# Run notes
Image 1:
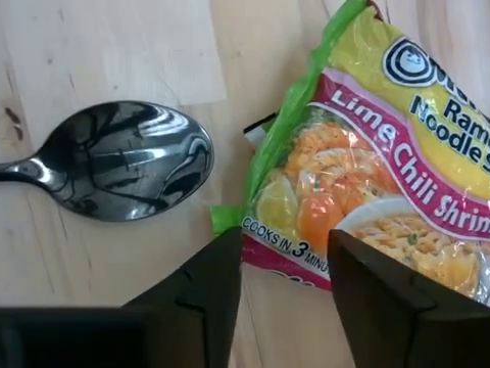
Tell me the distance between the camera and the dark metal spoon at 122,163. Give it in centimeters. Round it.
10 cm

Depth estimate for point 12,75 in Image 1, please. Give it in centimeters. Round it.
11 cm

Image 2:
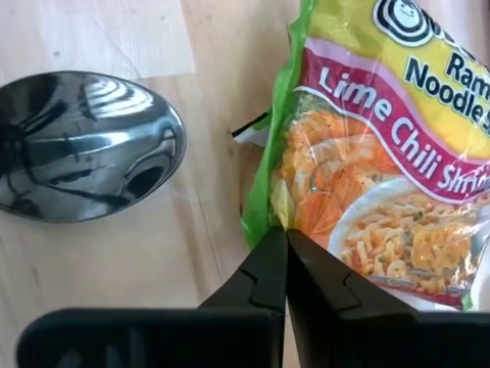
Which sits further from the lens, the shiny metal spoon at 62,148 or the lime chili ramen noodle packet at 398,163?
The lime chili ramen noodle packet

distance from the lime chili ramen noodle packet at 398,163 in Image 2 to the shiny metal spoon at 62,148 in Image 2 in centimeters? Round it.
10 cm

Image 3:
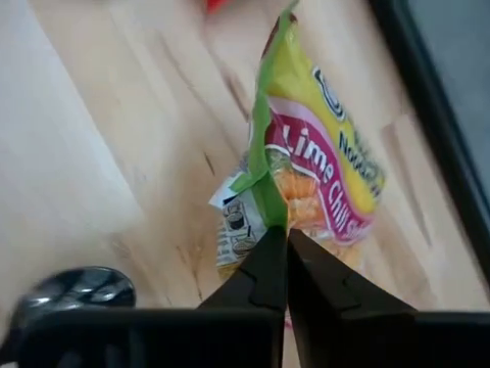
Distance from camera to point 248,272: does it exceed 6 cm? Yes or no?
Yes

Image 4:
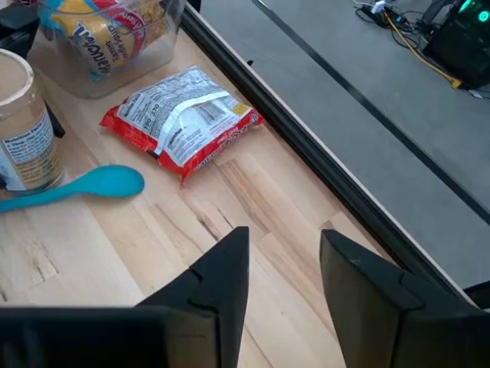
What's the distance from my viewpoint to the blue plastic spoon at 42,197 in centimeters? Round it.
29 cm

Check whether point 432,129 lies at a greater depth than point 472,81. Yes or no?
No

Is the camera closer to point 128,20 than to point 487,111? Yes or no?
Yes

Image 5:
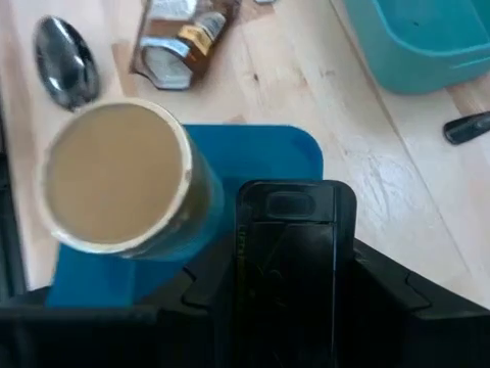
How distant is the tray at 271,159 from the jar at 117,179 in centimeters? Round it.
10 cm

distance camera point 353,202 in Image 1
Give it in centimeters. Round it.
12 cm

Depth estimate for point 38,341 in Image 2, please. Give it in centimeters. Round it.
3 cm

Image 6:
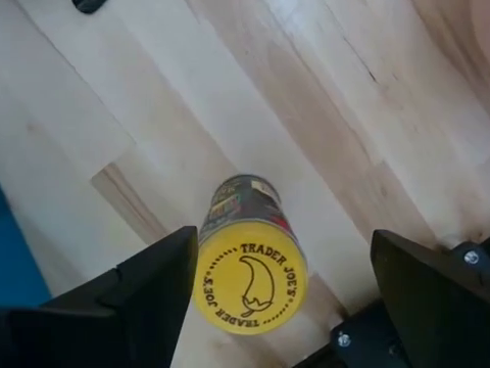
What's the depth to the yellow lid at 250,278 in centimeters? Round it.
13 cm

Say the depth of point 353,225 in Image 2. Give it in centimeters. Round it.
11 cm

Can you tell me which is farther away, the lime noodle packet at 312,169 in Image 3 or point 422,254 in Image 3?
Point 422,254 in Image 3

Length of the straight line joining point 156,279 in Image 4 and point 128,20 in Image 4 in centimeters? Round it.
25 cm

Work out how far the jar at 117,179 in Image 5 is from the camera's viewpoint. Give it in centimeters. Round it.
12 cm

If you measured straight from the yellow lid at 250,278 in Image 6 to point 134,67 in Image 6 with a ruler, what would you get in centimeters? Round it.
16 cm

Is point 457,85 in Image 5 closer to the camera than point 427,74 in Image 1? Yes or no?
No

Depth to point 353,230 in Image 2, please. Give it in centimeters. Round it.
11 cm

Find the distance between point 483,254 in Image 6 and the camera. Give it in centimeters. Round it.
22 cm

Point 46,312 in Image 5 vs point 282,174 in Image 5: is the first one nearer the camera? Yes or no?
Yes

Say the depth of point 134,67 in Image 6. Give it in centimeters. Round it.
22 cm

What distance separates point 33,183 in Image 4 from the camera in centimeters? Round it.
28 cm

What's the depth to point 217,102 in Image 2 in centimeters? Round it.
12 cm

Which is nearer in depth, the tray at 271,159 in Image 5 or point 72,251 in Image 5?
Point 72,251 in Image 5

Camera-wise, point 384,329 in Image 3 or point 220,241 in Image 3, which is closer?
Point 384,329 in Image 3

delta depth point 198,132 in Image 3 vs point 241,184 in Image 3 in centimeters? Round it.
8 cm

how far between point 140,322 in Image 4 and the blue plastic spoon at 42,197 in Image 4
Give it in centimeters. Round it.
31 cm

